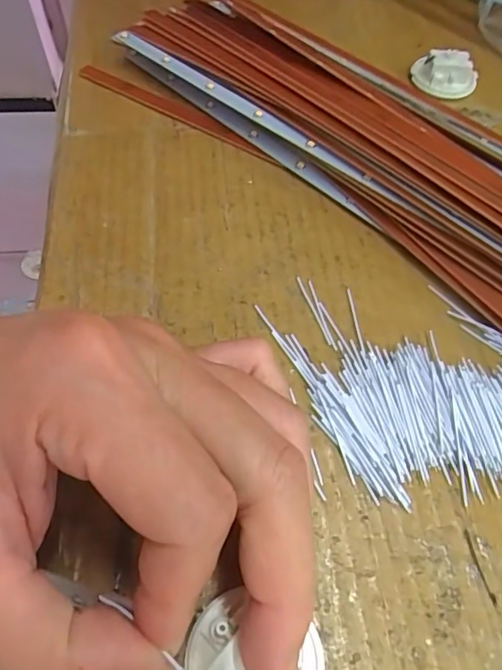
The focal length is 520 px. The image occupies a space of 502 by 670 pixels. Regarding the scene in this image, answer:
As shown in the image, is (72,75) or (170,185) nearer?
(170,185)

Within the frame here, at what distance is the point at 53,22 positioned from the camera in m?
1.350

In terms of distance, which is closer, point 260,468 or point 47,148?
point 260,468

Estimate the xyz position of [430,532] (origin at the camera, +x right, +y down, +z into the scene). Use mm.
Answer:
(60, 66, 172)

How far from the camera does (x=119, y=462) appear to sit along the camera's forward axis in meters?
0.109

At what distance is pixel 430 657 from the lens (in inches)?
6.01

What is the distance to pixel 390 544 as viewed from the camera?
0.170m

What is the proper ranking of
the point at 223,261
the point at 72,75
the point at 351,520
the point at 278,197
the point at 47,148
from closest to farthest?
the point at 351,520, the point at 223,261, the point at 278,197, the point at 72,75, the point at 47,148

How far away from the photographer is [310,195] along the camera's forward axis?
25.3 cm

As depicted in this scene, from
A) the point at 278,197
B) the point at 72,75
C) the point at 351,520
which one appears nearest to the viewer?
the point at 351,520

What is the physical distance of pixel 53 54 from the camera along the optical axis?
1.344 metres

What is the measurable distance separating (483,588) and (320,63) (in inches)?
9.89

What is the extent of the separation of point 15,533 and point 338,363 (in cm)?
12.7

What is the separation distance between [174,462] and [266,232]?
15.0 centimetres

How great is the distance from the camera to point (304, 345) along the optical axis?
8.15 inches

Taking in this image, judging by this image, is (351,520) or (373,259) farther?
(373,259)

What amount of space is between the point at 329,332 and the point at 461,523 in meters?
0.084

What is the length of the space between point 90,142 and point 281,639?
0.802ft

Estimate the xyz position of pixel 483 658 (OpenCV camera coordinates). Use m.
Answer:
(0.069, 0.096, 0.153)

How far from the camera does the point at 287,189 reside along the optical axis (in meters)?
0.256

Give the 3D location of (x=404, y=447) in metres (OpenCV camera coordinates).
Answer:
(0.054, 0.040, 0.183)

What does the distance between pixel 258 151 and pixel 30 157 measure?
51.3 centimetres

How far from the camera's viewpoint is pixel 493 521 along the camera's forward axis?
0.570ft
